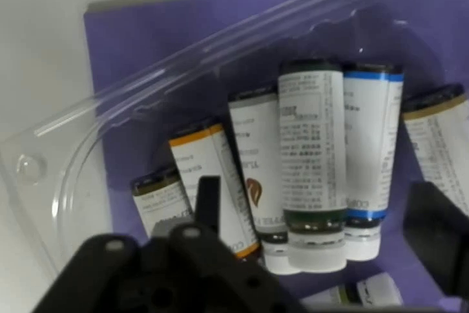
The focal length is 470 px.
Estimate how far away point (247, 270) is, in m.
0.099
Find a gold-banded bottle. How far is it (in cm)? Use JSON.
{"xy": [456, 156], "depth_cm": 17.5}
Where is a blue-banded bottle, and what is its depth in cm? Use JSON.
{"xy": [371, 141], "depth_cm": 17.9}
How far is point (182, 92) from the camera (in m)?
0.215
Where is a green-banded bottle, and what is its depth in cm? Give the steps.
Location: (312, 141)
Edge pixels: (310, 60), (315, 272)
Size in pixels = √((315 - 310)² + (272 - 60)²) = 212 px
True size ≈ 8.5 cm
Distance = focal length · true size / size in pixels = 470 · 8.5 / 212 = 18.8 cm
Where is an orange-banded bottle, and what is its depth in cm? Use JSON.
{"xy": [199, 157], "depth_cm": 19.3}
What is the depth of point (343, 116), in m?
0.179
